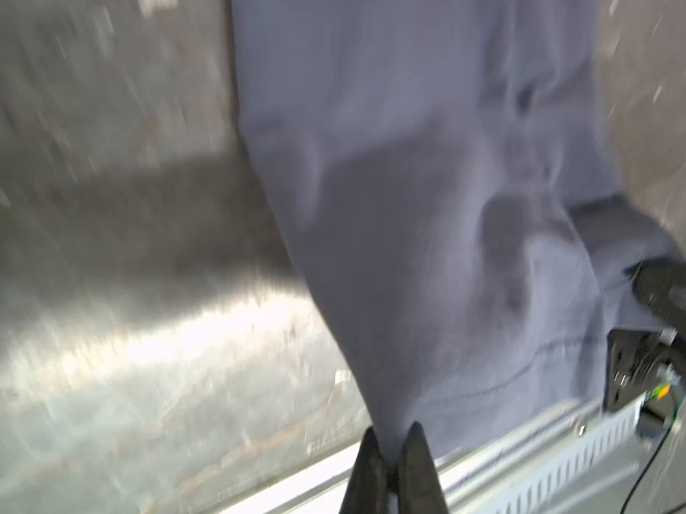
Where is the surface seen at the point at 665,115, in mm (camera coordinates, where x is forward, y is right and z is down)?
(259, 251, -103)

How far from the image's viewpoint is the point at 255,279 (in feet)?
0.551

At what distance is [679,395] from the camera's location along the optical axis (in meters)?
0.342

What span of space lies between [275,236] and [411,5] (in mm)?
108

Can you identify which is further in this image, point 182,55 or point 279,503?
point 279,503

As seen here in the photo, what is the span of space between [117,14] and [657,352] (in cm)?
40.6

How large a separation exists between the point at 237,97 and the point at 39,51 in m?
0.057

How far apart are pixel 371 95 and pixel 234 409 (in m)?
0.139

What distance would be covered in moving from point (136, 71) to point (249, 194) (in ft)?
0.174

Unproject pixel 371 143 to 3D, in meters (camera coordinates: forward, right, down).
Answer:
(0.156, 0.013, -0.045)

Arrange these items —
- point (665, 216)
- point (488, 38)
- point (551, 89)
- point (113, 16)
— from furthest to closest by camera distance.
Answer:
point (665, 216) > point (551, 89) > point (488, 38) > point (113, 16)

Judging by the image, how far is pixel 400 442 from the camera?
0.268ft

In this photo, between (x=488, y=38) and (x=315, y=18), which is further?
(x=488, y=38)

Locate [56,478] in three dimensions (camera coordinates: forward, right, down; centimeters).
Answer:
(15.6, -10.2, 7.5)

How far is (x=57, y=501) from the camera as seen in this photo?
0.158 meters

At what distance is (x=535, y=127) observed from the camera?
18.7 centimetres

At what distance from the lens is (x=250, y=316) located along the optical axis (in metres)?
0.170

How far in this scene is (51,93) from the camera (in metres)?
0.132

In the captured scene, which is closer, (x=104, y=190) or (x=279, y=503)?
(x=104, y=190)

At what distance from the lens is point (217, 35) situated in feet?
0.471

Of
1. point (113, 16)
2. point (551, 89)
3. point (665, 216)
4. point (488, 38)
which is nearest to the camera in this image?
point (113, 16)

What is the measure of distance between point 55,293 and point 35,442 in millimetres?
51

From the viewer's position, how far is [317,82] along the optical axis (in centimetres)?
15.1
